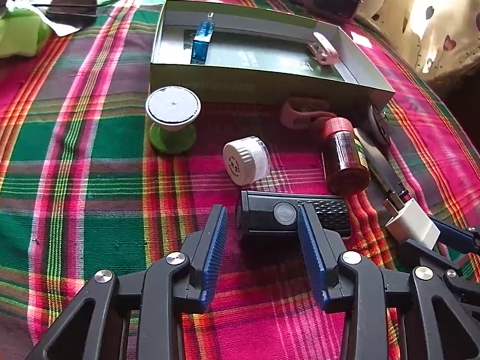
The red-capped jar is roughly 1 inch across.
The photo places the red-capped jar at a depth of 6 inches.
